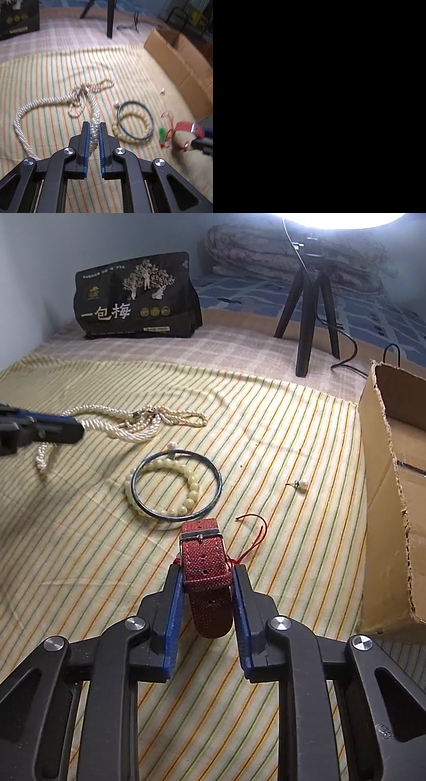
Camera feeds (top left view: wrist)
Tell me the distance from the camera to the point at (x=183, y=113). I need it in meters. 0.250 metres
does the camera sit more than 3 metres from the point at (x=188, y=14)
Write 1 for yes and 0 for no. 0
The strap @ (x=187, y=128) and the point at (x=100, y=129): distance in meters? 0.133 metres
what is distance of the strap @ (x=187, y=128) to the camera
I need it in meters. 0.160 metres
